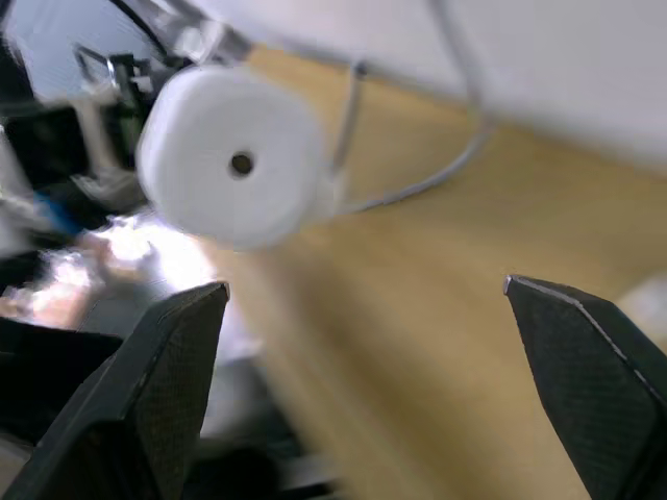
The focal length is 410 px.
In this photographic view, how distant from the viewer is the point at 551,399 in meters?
0.083

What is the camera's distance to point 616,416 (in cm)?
6.4

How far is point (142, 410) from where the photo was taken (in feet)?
0.198

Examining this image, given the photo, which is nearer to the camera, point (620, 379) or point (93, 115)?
point (620, 379)

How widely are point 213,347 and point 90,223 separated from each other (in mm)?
280

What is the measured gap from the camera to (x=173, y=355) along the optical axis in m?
0.070

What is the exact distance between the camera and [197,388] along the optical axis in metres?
0.081

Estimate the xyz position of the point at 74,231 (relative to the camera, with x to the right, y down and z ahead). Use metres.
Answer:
(-0.204, -0.014, 0.316)

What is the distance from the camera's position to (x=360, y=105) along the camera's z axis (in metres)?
0.493

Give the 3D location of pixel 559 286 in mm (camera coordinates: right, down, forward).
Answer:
(48, 8, 88)

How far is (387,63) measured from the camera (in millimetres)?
487

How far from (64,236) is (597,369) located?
0.363 meters

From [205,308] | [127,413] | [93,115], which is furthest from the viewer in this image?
[93,115]

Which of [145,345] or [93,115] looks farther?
[93,115]

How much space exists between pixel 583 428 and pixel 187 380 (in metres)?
0.072

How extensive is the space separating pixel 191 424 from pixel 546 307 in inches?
2.93

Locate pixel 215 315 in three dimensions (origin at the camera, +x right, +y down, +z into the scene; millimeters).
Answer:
(-29, 16, 97)

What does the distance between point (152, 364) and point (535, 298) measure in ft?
0.257

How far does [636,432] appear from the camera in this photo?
0.061 m

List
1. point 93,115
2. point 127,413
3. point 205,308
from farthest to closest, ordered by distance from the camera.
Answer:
point 93,115 → point 205,308 → point 127,413

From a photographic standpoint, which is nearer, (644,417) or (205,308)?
(644,417)

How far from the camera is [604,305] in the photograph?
7.3cm
